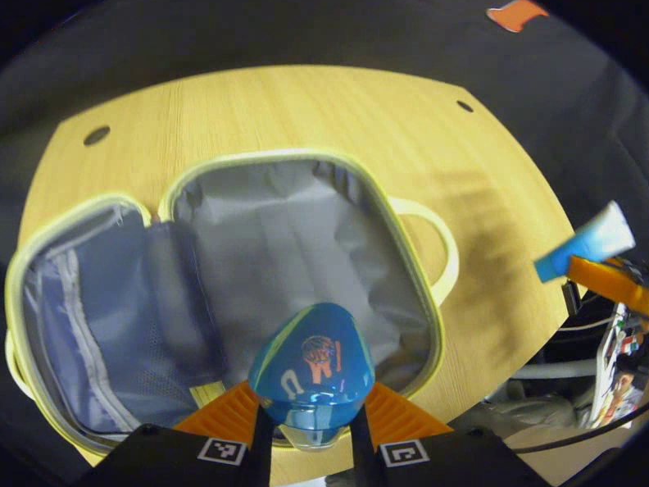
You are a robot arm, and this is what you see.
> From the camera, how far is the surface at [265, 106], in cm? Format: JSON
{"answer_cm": 38.9}
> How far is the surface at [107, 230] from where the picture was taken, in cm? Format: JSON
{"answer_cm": 22.4}
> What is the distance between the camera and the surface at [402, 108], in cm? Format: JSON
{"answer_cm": 47.6}
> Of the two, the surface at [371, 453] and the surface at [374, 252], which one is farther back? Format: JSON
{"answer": "surface at [374, 252]"}
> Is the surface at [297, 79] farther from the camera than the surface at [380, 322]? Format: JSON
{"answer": true}
